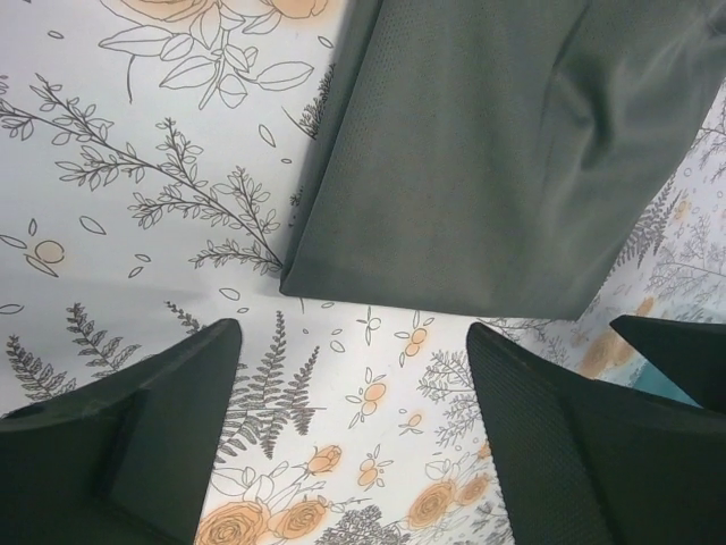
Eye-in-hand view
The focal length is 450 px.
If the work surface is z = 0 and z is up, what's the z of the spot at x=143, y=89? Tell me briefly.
It's 0 millimeters up.
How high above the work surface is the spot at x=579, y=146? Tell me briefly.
It's 17 millimeters up.
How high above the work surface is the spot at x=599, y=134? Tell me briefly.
Its height is 20 millimeters.
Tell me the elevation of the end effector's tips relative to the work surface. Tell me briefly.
I'd estimate 41 millimeters.
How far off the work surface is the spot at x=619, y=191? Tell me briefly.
Its height is 17 millimeters.
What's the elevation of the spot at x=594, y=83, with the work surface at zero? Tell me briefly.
Its height is 19 millimeters.
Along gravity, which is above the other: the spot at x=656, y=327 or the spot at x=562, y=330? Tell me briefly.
The spot at x=656, y=327 is higher.
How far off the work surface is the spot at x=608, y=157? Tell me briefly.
It's 21 millimeters up.
